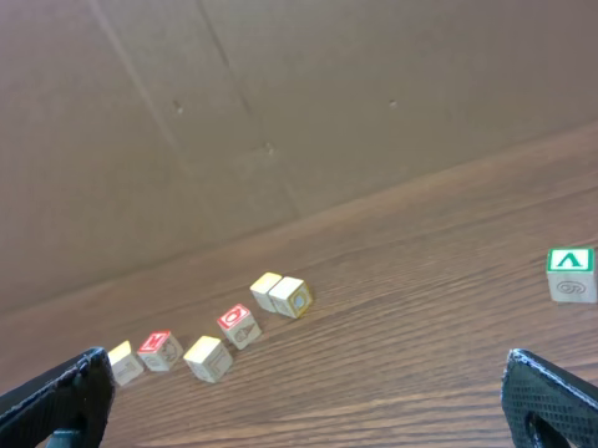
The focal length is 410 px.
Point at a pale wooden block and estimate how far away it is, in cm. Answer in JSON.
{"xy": [571, 260], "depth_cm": 30.0}
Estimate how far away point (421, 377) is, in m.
0.303
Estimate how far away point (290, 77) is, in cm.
56.7
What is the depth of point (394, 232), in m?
0.502
